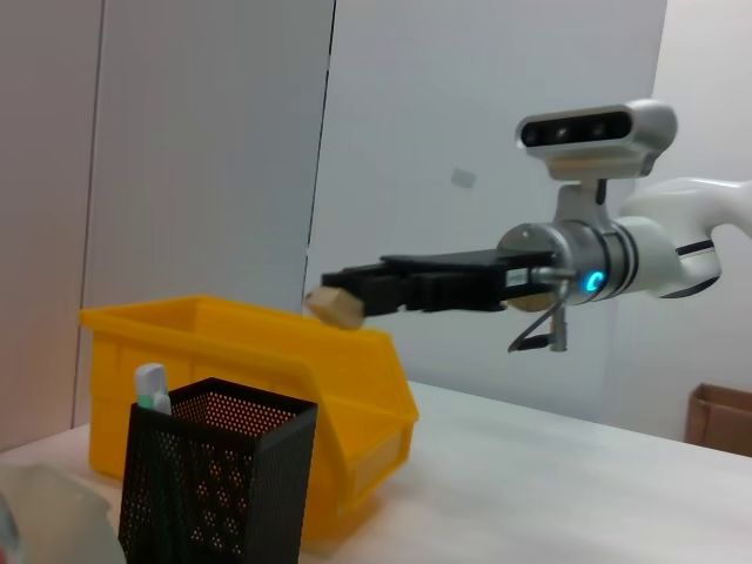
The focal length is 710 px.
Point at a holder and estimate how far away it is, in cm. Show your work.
Location: (219, 485)
Opposite edges: (125, 461), (308, 483)
Size in the image = sqrt((308 - 125)^2 + (483 - 461)^2) = 184 px
True size ≈ 9.6 cm
Distance from the camera = focal length * true size / size in the image = 710 * 9.6 / 184 = 37.0 cm
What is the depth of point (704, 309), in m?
2.518
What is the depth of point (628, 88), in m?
0.824
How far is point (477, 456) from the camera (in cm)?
66.1
